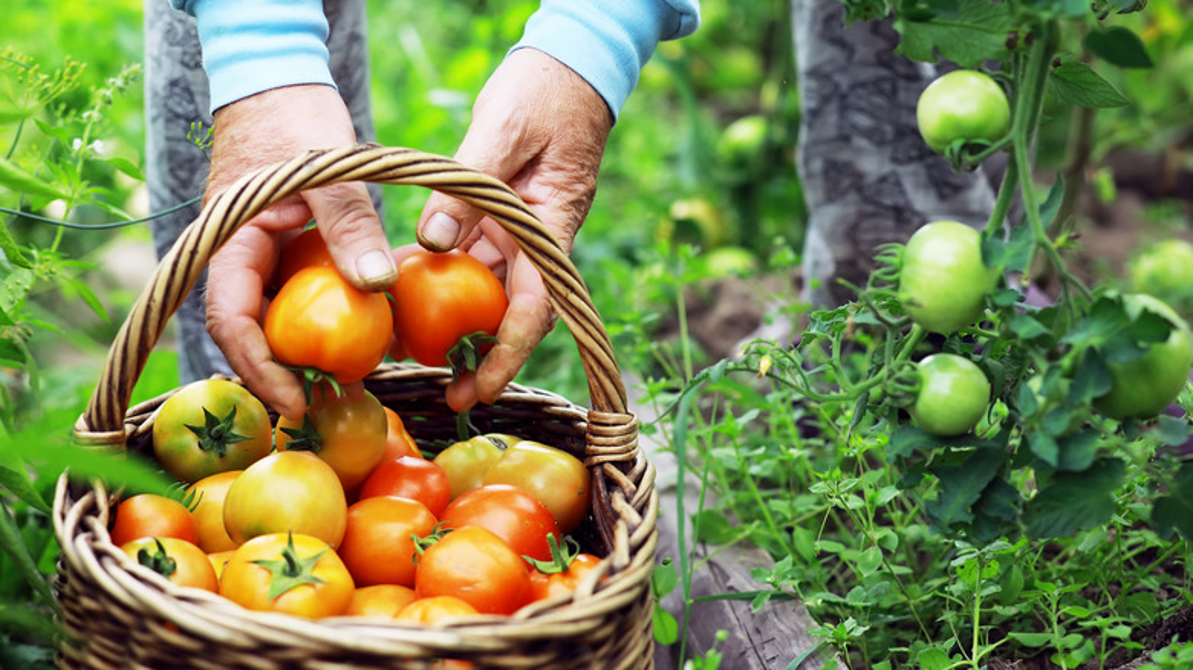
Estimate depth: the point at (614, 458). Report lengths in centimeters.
around 93.8 cm
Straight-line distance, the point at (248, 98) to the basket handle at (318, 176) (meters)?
around 0.180 m
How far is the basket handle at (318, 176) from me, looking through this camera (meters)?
around 0.839 m
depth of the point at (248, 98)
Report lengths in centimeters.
around 98.8 cm
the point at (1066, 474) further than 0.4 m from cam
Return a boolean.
true
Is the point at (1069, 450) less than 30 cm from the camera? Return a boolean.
false
